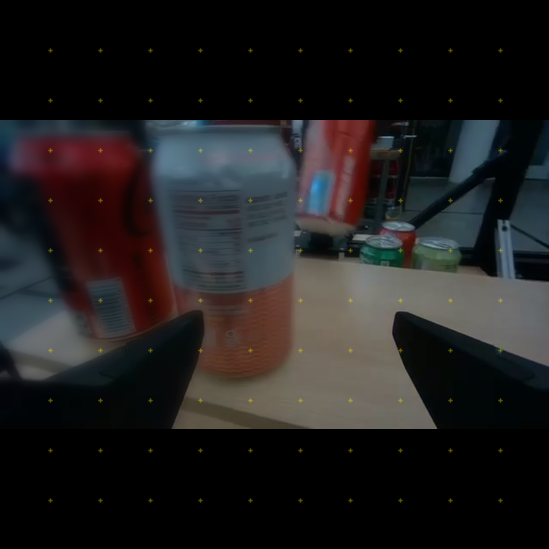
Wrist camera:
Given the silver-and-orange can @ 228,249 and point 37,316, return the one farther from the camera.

Point 37,316 is the more distant one.

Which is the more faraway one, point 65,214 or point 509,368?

The more distant is point 65,214.

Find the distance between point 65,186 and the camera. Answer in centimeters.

13 centimeters or so.

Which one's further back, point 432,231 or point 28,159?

The more distant is point 432,231.

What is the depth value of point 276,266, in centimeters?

About 13 centimeters from the camera.

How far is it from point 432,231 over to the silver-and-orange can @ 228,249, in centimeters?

Roughly 365 centimeters in a straight line.

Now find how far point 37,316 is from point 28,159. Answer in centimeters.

Close to 238 centimeters.

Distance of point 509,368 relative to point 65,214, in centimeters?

Looks like 18 centimeters.

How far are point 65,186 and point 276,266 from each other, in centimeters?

Just about 11 centimeters.

